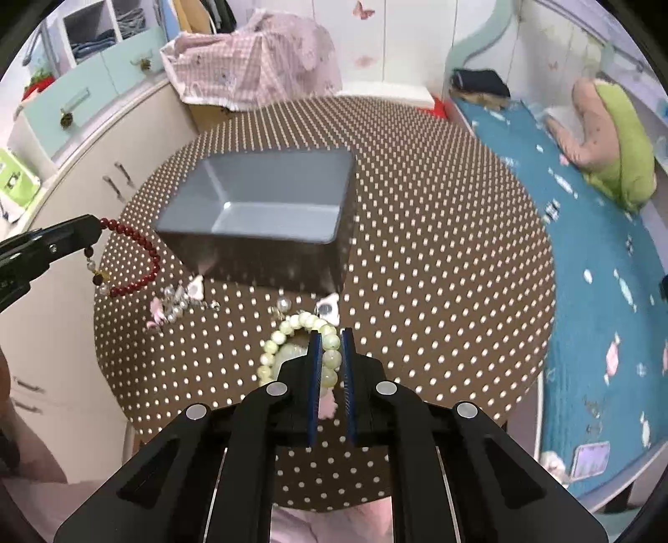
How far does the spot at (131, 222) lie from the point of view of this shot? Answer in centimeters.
around 28.0 centimeters

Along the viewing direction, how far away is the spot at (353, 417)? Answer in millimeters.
around 72 millimeters

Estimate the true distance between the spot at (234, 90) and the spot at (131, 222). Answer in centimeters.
around 76.2 centimeters

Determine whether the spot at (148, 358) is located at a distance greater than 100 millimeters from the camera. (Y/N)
Y

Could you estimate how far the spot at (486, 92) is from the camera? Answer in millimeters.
around 912 millimeters

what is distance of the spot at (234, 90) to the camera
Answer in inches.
around 28.4 inches

